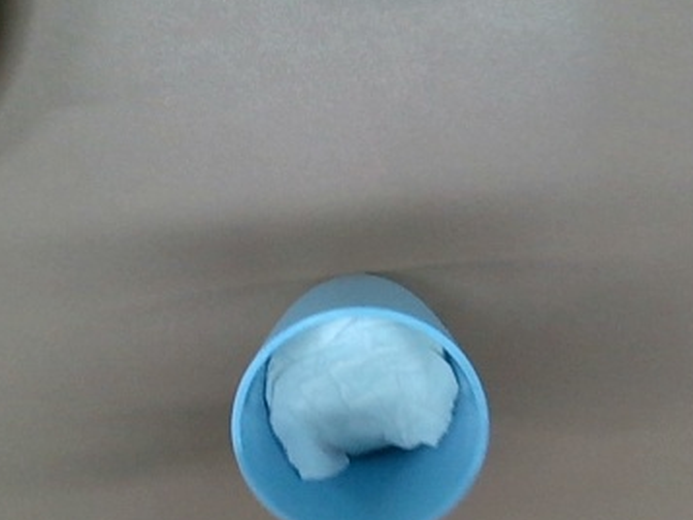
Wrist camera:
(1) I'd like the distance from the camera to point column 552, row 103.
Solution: Roughly 31.0 centimeters.
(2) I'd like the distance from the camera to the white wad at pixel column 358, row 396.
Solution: Roughly 25.8 centimeters.
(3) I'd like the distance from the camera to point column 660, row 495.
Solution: Roughly 34.3 centimeters.
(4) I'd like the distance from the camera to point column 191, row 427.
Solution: Roughly 33.7 centimeters.
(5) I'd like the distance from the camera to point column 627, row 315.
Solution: Roughly 32.6 centimeters.
